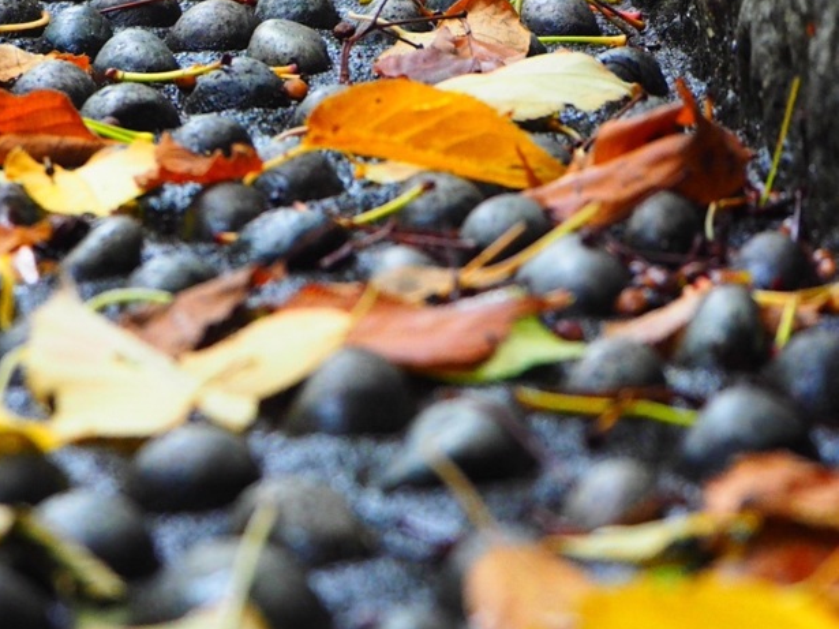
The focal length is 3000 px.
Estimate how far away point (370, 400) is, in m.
0.70
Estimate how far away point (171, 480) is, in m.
0.68
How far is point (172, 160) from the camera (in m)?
0.83
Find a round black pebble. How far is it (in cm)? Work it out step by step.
Pixel: (214, 583)
Edge pixels: (149, 581), (326, 609)
Apparent span = √((326 − 149)² + (609 − 581)²) = 179 px
Real span ≈ 3.8 cm
Distance = focal length × real span ÷ apparent span = 3000 × 3.8 ÷ 179 = 63.7 cm
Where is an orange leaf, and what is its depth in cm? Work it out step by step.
Pixel: (431, 133)
Edge pixels: (315, 108), (562, 167)
Apparent span = √((562 − 315)² + (167 − 108)²) = 254 px
Real span ≈ 6.9 cm
Distance = focal length × real span ÷ apparent span = 3000 × 6.9 ÷ 254 = 81.5 cm
